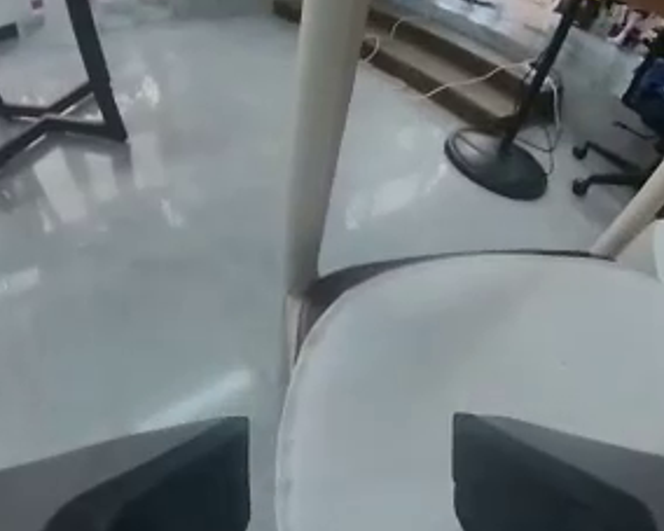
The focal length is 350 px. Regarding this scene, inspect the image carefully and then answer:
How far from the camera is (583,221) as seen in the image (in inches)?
45.88

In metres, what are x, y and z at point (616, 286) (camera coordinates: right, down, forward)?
(0.236, 0.021, 0.248)

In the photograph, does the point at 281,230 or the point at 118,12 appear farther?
the point at 118,12

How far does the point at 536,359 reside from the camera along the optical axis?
0.699ft

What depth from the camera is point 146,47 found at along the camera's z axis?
1630mm

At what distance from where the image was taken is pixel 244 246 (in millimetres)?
854

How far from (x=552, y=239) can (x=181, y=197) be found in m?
1.16

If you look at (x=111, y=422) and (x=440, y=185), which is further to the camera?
(x=440, y=185)

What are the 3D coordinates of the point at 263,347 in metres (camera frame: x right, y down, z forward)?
(-0.137, 0.163, 0.698)

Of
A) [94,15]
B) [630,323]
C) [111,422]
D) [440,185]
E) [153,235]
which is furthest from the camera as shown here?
[94,15]

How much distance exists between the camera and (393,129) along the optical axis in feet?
4.43

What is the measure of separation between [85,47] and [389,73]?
1.45 m

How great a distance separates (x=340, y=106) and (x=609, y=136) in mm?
1938

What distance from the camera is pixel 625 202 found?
1.32 metres

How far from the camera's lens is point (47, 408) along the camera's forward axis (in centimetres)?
54.6

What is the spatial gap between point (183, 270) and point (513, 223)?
3.236ft

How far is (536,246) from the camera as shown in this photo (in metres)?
1.02

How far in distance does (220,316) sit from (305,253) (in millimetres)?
546

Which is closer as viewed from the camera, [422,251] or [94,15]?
[422,251]

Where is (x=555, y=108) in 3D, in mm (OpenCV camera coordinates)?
(1169, -815, 1570)

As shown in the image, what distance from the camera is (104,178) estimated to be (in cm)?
93.7

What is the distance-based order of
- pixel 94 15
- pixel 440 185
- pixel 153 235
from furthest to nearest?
1. pixel 94 15
2. pixel 440 185
3. pixel 153 235

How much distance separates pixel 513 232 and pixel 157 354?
102.8 centimetres
